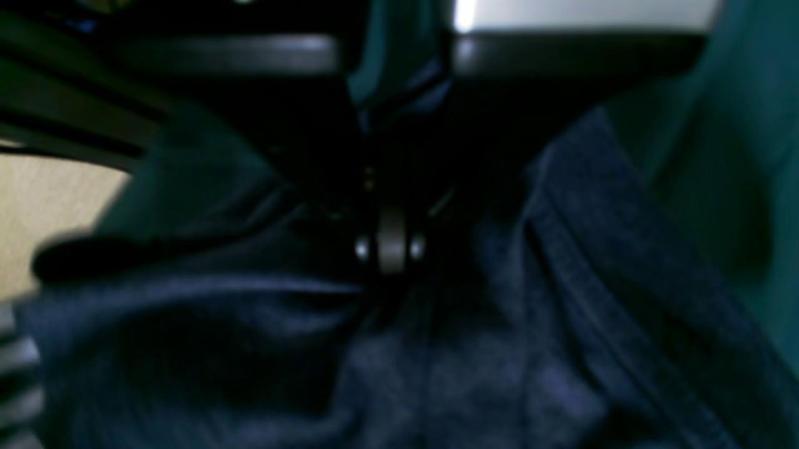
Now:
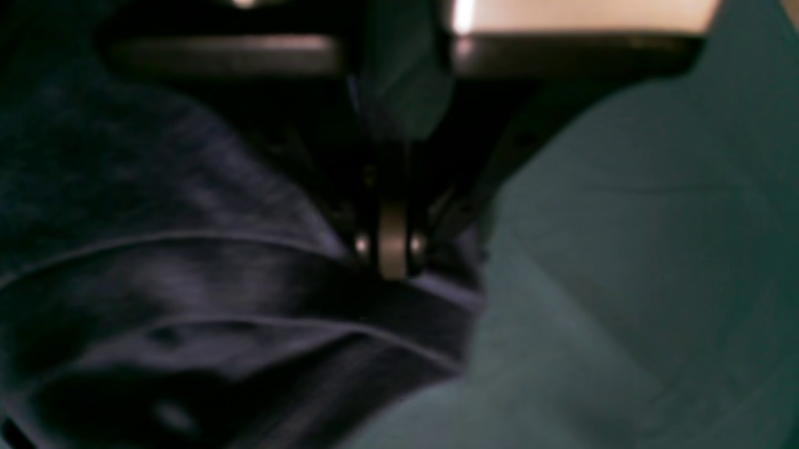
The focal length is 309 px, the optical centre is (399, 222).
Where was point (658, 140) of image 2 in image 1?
out of view
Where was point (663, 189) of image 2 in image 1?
out of view
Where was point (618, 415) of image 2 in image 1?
out of view
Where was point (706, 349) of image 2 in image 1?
out of view
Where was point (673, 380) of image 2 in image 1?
out of view
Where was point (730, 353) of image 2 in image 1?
out of view
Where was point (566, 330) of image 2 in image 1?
out of view
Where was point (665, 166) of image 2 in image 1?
out of view
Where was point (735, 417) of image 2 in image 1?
out of view
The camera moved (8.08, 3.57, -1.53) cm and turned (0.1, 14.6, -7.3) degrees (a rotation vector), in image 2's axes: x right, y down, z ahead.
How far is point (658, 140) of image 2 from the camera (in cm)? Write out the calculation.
Match in image 1: out of view, so can't triangulate
Depth by eye ≈ 20.0 cm
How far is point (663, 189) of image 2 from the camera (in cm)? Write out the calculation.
Match in image 1: out of view, so can't triangulate
Depth by eye ≈ 19.9 cm
